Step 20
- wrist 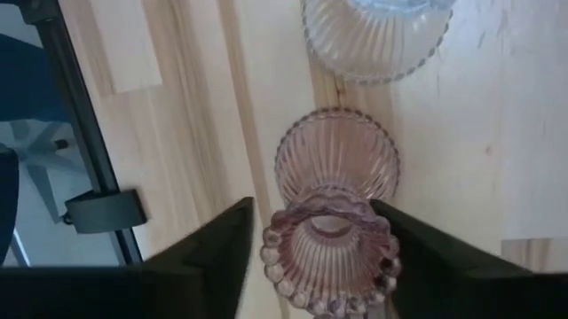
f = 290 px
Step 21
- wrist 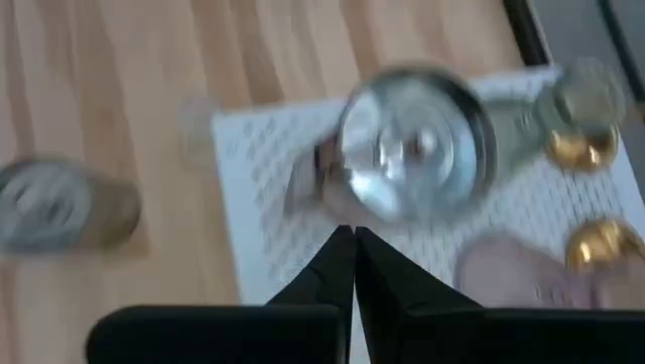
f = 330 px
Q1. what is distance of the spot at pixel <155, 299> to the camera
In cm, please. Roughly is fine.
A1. 32

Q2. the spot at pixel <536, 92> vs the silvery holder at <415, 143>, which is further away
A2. spot at pixel <536, 92>

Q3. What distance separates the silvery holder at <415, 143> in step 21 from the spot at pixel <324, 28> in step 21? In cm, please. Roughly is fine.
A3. 31

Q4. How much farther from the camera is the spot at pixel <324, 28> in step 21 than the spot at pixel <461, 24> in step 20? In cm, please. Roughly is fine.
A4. 27

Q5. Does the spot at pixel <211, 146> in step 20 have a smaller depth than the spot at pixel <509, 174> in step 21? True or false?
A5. True.

